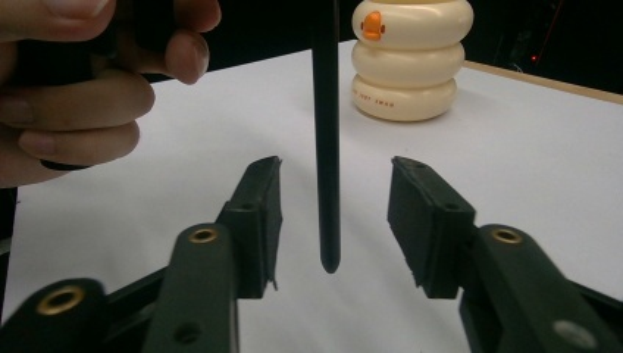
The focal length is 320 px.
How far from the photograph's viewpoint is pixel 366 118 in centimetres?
30.9

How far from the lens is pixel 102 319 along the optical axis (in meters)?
0.055

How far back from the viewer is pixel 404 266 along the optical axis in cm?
16.5

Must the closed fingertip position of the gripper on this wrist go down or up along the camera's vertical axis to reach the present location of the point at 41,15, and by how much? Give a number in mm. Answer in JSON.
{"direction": "up", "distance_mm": 53}

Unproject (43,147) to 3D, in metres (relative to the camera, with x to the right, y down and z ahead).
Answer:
(-0.106, -0.011, 0.126)

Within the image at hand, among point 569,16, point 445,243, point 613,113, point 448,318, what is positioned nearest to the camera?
point 445,243

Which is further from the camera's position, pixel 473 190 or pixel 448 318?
pixel 473 190

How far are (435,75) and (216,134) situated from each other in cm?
19.9

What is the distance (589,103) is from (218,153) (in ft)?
1.202

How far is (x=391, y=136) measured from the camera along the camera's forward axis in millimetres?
278

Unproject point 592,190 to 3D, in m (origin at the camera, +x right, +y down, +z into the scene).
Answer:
(0.187, 0.009, 0.210)

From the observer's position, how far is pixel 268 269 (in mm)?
79

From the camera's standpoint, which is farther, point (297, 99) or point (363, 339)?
point (297, 99)

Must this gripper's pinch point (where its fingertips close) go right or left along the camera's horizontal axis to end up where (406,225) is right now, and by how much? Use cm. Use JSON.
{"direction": "right", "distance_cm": 1.9}

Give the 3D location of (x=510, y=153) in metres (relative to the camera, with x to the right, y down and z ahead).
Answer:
(0.157, -0.018, 0.250)

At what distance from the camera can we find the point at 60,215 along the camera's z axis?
0.674 ft

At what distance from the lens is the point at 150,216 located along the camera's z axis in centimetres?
20.2

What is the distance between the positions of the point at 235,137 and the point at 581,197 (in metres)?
0.259

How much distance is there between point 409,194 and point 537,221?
14.6 cm

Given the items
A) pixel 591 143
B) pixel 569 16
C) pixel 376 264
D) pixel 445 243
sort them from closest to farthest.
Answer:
pixel 445 243, pixel 376 264, pixel 591 143, pixel 569 16

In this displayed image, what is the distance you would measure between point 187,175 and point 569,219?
0.253 meters

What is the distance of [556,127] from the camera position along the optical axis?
283 millimetres

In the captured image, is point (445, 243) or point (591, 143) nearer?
point (445, 243)

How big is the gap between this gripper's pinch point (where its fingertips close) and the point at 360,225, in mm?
84

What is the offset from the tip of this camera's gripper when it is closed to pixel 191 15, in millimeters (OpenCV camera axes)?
(-56, -70, 14)

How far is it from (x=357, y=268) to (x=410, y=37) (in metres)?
0.186

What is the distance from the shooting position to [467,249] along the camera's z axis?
74 mm
